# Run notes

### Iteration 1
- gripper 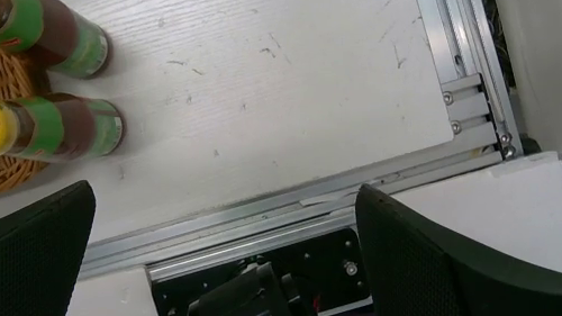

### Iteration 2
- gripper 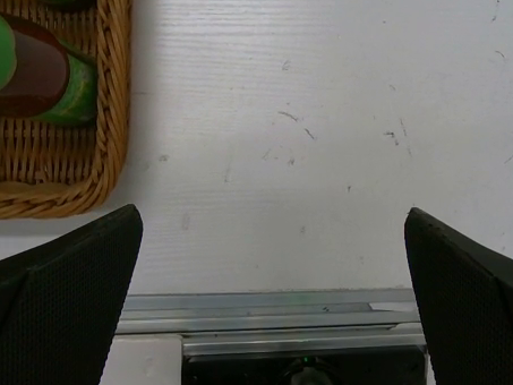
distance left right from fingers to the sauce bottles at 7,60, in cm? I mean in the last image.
Roughly 11.8 centimetres left for the sauce bottles at 7,60.
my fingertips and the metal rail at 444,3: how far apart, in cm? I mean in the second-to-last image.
It's 37.3 centimetres.
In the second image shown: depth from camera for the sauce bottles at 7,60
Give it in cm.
That's 19.2 centimetres.
